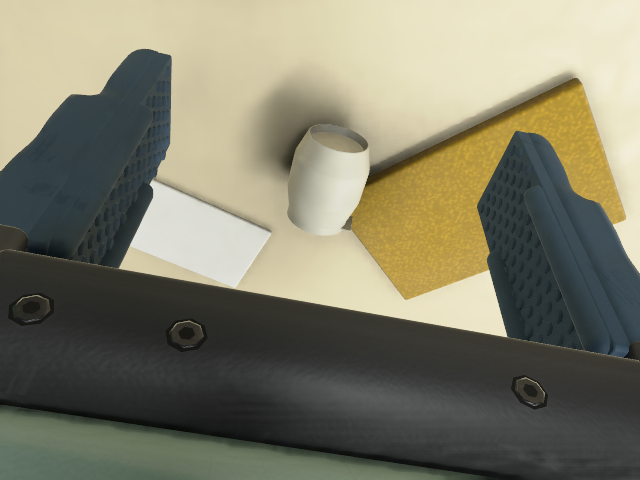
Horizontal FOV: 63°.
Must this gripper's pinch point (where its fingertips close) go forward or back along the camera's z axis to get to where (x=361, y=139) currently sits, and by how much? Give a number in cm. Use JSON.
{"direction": "forward", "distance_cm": 9.5}

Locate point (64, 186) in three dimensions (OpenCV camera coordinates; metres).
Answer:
(-0.045, -0.009, 0.091)

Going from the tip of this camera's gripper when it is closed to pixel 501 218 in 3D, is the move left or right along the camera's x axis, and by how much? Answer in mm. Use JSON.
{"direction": "right", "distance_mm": 45}

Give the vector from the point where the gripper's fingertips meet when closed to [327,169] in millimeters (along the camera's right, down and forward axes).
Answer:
(-2, -1, 78)

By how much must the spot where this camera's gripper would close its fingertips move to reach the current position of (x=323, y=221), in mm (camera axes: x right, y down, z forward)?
(-4, 21, 95)

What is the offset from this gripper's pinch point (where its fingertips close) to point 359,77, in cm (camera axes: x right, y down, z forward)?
(1.3, -4.5, 8.9)

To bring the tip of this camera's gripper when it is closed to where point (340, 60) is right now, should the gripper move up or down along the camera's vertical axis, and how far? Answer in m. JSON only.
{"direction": "up", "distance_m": 0.051}

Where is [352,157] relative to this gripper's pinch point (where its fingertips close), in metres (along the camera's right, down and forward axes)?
(0.009, -0.006, 0.078)

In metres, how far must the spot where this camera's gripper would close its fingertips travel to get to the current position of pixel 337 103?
0.104

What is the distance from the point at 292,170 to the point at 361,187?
0.033 metres

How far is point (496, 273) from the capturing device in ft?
0.444

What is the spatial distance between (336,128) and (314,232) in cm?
5.1

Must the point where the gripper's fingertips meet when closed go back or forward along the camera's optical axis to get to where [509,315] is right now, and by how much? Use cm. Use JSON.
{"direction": "back", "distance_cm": 2.6}

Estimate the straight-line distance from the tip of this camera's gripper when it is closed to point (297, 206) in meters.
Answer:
0.097

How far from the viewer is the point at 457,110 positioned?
0.248 m

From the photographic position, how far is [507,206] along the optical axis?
14.1 centimetres

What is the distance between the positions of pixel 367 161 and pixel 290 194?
0.039m

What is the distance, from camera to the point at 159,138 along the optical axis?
0.140 meters

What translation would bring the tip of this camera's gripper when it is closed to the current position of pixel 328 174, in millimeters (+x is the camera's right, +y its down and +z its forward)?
(-1, 1, 79)

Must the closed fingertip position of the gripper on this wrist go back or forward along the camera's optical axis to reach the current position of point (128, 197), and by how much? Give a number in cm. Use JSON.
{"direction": "back", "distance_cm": 3.1}
